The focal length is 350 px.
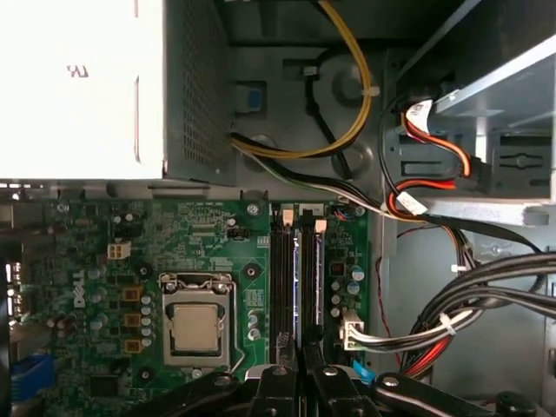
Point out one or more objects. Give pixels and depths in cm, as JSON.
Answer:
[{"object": "processor socket", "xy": [194, 328], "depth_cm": 23.5}]

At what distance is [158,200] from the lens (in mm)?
237

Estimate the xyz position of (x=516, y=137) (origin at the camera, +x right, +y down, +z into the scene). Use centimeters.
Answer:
(16.6, -5.2, 23.7)

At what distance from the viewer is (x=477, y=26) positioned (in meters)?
0.138

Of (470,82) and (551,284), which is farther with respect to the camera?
(551,284)

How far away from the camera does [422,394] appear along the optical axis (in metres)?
0.089

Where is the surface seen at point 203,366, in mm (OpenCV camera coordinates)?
(-51, 106, 238)

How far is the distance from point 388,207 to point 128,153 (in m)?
0.163

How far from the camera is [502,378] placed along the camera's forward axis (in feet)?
0.862

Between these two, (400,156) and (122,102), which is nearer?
(122,102)

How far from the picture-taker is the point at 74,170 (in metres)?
0.094

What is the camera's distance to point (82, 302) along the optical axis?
0.240 metres

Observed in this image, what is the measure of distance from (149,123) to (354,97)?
0.599 feet

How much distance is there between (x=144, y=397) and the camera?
243mm

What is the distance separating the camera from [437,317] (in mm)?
191

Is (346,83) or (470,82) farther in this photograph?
(346,83)

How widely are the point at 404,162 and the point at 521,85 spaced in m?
0.112

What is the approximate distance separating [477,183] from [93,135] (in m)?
0.155
